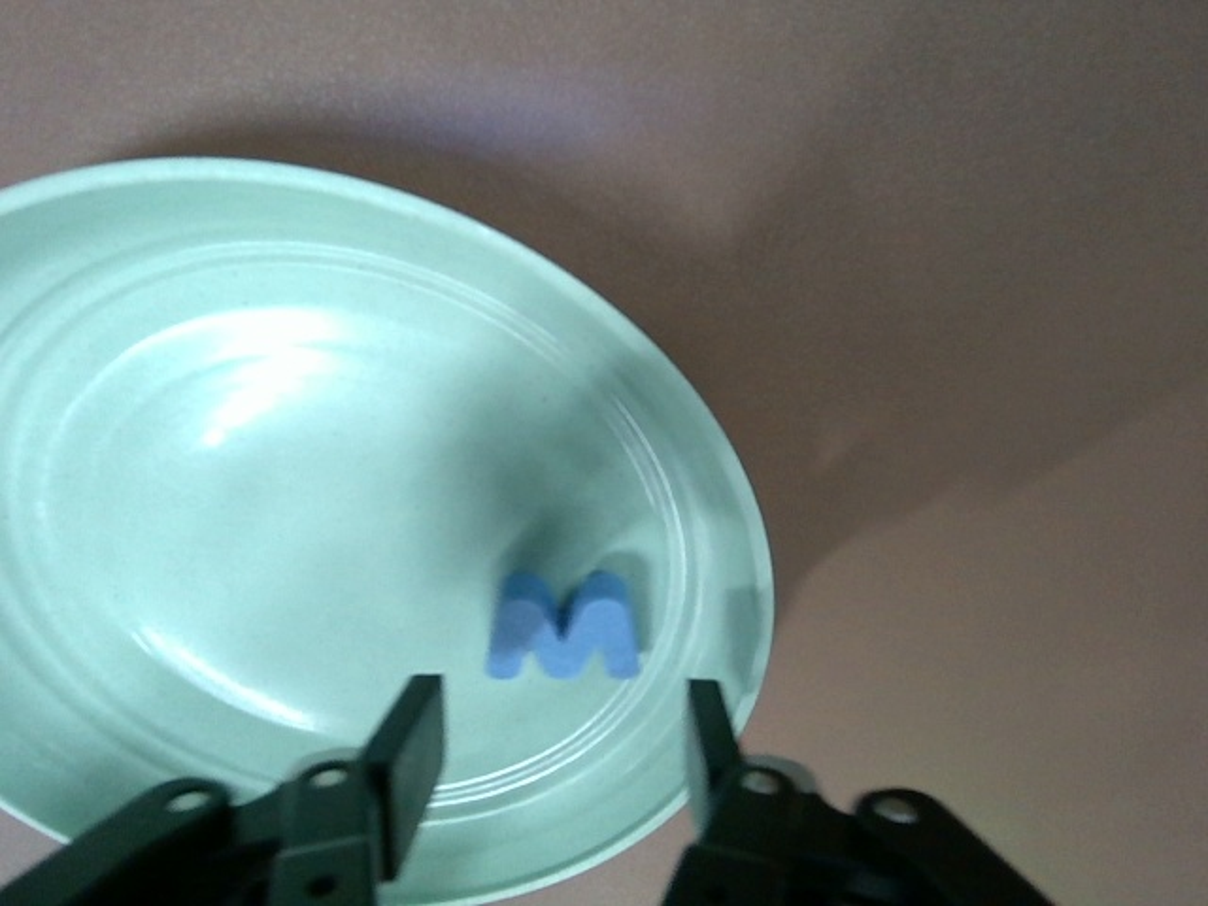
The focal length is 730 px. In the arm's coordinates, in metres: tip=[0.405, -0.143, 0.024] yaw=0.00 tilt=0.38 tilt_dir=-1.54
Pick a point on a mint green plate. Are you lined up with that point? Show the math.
Mint green plate: at (308, 406)
Spot straight below the gripper: (567, 667)
Gap right in the image: about -0.053 m
Gap up in the image: about 0.070 m
Image right, in the arm's axes = (cos(yaw), sin(yaw)) = (cos(0.00), sin(0.00)) = (1.000, 0.000)
Image up, in the arm's axes = (-sin(yaw), cos(yaw)) = (0.000, 1.000)
Move = gap right * image right + gap up * image up = -0.053 * (1.000, 0.000) + 0.070 * (0.000, 1.000) = (-0.053, 0.070) m
Goal = tip + move = (0.405, -0.143) + (-0.053, 0.070) = (0.352, -0.073) m
Distance to move = sqrt((-0.053)^2 + 0.070^2) = 0.088 m
Lined up (within 0.02 m)? 0.088 >= 0.02, so no
